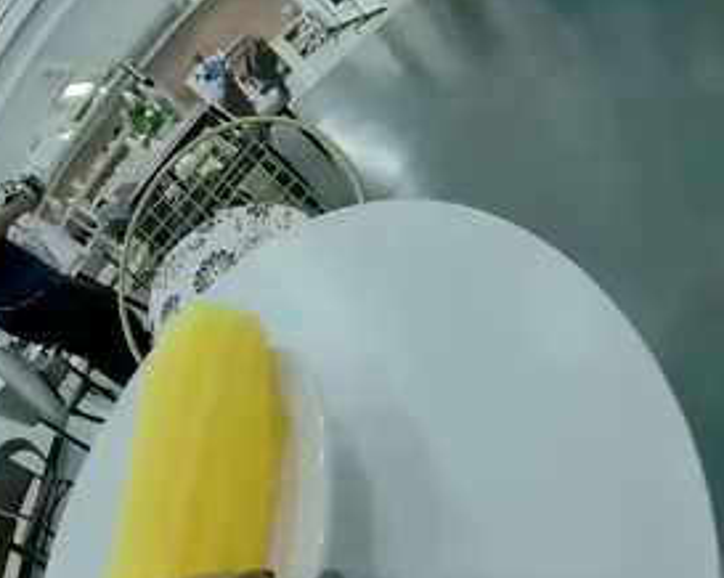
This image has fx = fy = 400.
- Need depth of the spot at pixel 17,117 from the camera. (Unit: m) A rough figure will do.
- 3.30m
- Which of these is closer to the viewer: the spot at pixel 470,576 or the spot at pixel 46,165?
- The spot at pixel 470,576
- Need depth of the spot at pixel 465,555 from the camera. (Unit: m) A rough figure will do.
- 0.10m
